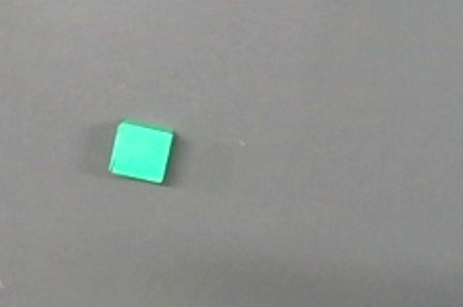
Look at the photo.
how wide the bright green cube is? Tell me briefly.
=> Width-wise, the bright green cube comes in at 3.9 centimeters.
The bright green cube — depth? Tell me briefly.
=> The bright green cube sits 53.7 centimeters from the camera.
